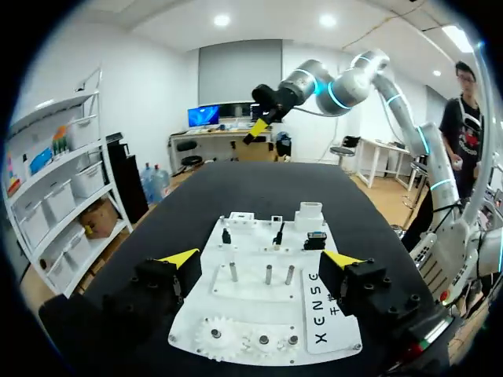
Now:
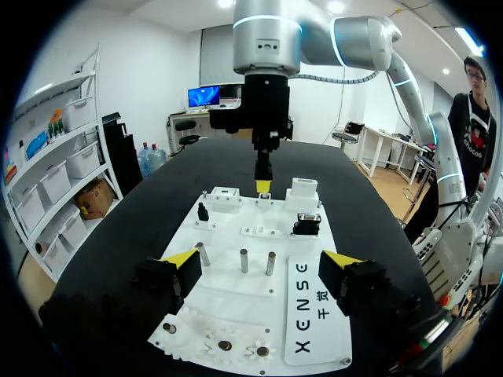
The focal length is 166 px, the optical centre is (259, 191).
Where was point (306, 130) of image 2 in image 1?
[304, 146]
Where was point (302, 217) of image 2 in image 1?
[311, 236]
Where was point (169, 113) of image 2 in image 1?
[170, 133]
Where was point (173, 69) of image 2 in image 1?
[172, 89]
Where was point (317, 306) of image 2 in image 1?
[328, 305]
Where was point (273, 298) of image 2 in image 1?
[293, 302]
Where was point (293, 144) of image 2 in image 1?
[295, 166]
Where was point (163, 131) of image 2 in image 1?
[164, 151]
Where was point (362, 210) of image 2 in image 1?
[361, 225]
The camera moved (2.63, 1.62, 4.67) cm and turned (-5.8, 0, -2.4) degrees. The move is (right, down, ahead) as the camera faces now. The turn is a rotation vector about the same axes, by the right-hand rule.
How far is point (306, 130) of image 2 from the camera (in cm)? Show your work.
In image 1: (304, 146)
Lens distortion: too large to triangulate
Estimated depth: about 261.4 cm
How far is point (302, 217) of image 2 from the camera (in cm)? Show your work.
In image 1: (311, 236)
Lens distortion: small
Corrected for the turn = (311, 236) rotated by (5.8, 0, 2.4) degrees = (308, 220)
Shift in x = 308 - 302 = 6 px, too small to triangulate
Estimated depth: about 22.6 cm
